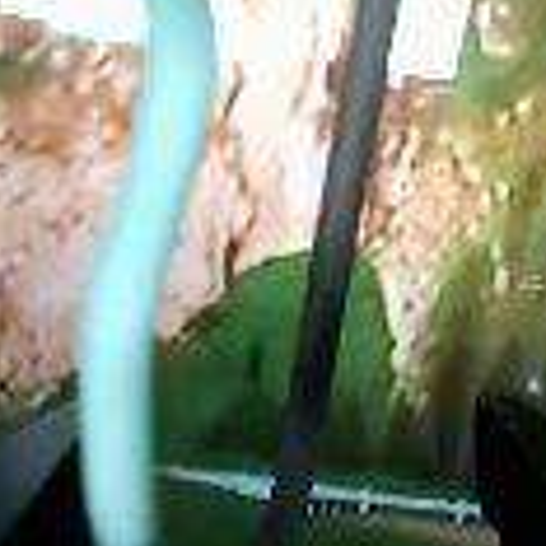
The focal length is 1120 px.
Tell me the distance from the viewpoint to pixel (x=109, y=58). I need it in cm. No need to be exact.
17 cm
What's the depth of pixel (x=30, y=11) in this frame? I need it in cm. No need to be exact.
17 cm
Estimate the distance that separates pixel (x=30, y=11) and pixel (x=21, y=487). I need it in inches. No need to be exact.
3 in
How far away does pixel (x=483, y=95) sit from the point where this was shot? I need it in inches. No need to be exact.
7 in
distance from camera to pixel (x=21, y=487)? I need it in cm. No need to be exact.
12 cm
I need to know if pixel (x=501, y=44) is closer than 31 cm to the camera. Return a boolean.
true
